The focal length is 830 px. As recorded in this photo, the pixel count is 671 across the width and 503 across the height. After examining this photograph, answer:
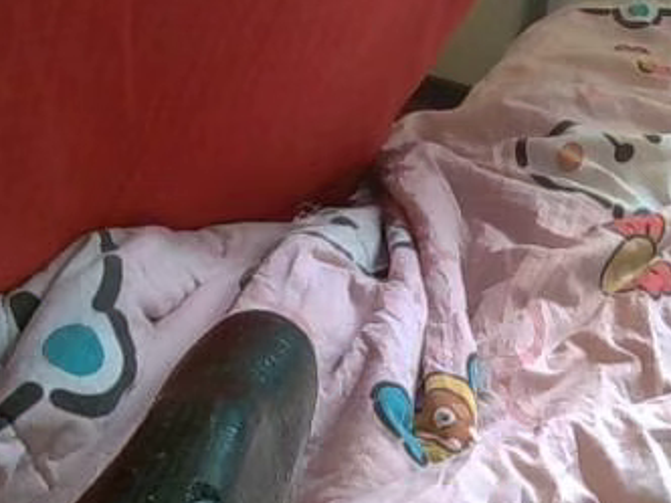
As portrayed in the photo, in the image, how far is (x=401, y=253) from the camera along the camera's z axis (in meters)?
0.594

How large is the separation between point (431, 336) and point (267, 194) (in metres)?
0.172

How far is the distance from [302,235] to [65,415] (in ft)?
0.752

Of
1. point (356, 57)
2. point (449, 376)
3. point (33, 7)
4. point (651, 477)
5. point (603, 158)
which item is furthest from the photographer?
point (603, 158)

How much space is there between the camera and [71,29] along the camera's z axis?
304 millimetres

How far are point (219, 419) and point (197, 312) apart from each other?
390 mm

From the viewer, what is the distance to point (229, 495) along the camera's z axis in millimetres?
68

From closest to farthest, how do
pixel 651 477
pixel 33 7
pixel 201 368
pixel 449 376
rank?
pixel 201 368 < pixel 33 7 < pixel 651 477 < pixel 449 376

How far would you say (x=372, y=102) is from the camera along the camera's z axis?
0.664 metres

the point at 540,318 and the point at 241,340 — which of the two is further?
the point at 540,318

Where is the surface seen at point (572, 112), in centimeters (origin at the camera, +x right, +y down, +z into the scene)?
(25.0, -14.7, 85.2)

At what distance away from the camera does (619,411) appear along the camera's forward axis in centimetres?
44.5

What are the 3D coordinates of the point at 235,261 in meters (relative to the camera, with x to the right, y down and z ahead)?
(-0.062, 0.008, 0.528)

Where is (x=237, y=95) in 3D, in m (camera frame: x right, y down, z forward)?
(-0.051, -0.081, 0.452)

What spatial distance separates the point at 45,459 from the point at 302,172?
327 millimetres

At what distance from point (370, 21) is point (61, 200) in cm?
24.0

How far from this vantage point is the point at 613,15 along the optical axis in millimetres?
1111

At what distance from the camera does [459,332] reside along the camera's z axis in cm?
52.5

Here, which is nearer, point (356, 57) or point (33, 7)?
point (33, 7)

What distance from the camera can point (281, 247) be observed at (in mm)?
529

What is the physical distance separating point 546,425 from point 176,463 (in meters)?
0.392

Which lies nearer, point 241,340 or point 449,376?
point 241,340

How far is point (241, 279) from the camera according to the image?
0.509 meters
